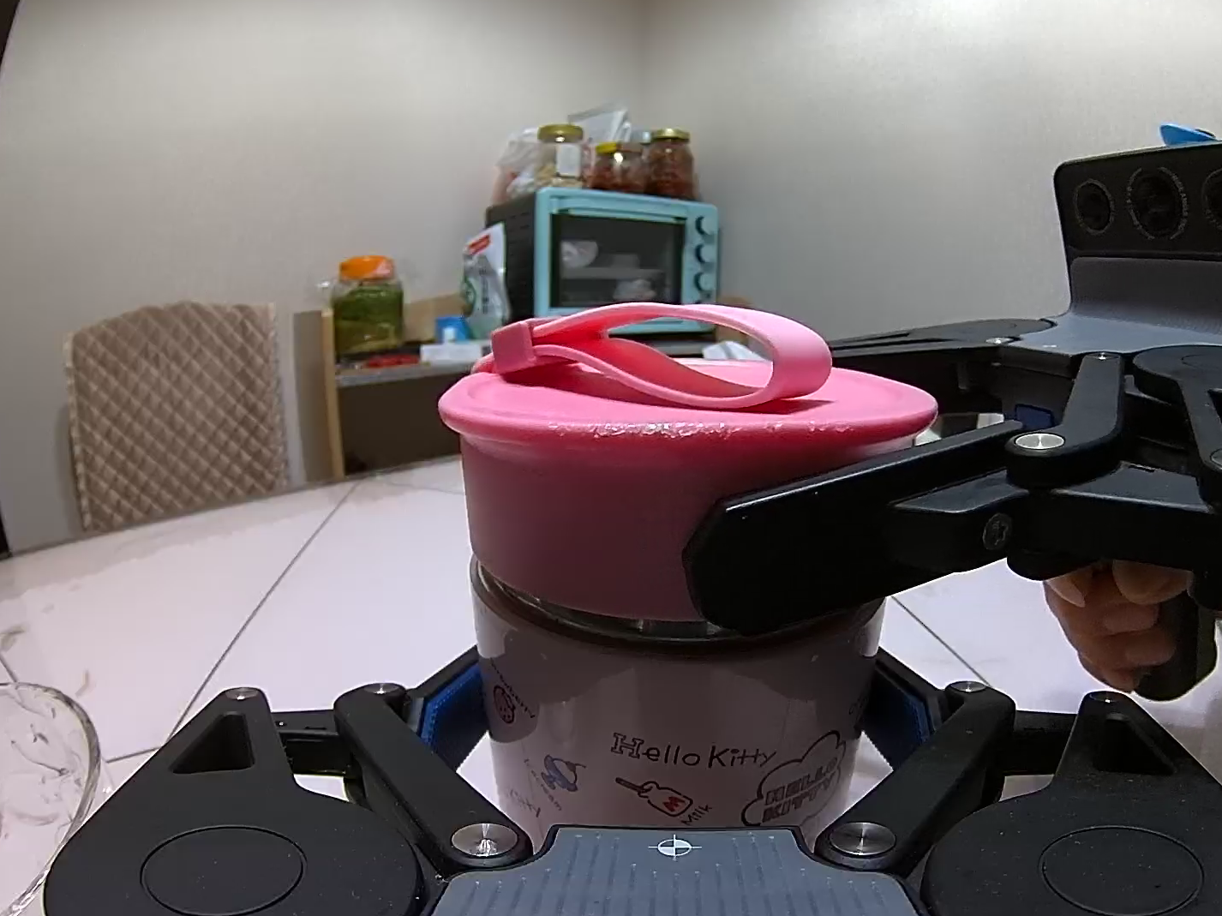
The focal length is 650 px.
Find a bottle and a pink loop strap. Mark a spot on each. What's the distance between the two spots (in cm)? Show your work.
Bottle: pixel (663, 716), depth ≈ 9.2 cm
Pink loop strap: pixel (801, 360), depth ≈ 10.3 cm
Difference in the image plane ≈ 5.9 cm
Depth difference = 10.3 − 9.2 = 1.1 cm
Distance = √(difference in the image plane² + depth difference²) = √(5.9² + 1.1²) = 6.0 cm
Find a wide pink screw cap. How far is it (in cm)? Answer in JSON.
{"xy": [602, 446], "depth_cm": 8.0}
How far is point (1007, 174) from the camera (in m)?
0.87
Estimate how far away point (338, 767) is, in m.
0.09
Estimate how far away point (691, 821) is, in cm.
9.6
